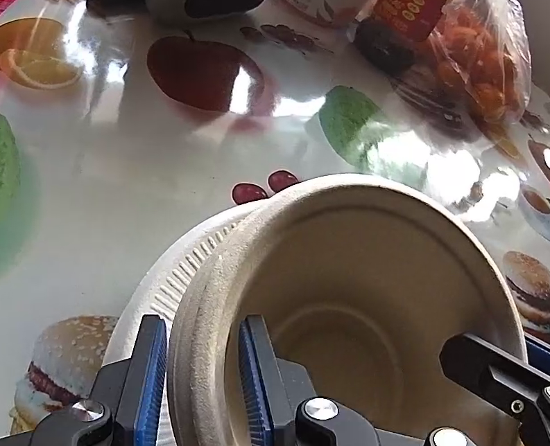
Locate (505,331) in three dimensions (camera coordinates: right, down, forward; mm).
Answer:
(93, 42, 147)

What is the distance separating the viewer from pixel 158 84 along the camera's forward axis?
0.819 feet

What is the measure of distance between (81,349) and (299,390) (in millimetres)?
106

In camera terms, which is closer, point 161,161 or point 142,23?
point 161,161

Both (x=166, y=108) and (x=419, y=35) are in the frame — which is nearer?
(x=166, y=108)

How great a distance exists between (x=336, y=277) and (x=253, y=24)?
25.9 cm

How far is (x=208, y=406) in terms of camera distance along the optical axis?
0.304 ft

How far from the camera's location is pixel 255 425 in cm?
8.3

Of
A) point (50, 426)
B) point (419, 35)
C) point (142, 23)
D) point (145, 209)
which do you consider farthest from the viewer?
point (419, 35)

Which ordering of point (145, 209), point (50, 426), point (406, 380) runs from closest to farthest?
point (50, 426) < point (406, 380) < point (145, 209)

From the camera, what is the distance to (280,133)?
269 millimetres

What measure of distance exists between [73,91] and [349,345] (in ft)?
0.66

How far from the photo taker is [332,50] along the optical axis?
361 mm

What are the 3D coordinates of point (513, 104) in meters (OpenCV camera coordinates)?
(0.269, -0.127, 0.407)

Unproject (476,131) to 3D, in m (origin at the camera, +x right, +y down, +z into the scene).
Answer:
(0.213, -0.093, 0.403)

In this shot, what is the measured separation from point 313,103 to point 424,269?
0.18m

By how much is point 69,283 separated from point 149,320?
7.6cm

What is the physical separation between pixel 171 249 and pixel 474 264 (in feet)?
0.40

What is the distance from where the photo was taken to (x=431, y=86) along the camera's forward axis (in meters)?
0.41

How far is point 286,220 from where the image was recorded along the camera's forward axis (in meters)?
0.13

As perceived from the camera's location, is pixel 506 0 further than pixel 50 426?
Yes

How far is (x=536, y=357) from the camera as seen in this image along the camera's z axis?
14.7 cm

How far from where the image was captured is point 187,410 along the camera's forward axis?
9.4 centimetres
